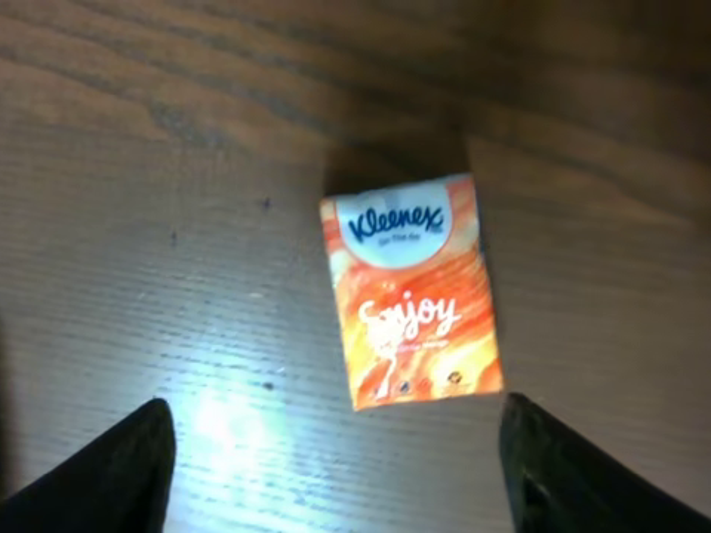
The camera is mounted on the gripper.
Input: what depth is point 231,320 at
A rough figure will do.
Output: Estimated at 0.19 metres.
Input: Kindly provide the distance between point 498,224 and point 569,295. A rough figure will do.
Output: It's about 0.04 metres.
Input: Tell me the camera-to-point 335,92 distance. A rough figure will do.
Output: Roughly 0.18 metres.
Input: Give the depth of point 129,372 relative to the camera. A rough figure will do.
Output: It's about 0.19 metres away.
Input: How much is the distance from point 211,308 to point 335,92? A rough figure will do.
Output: Roughly 0.09 metres in a straight line.
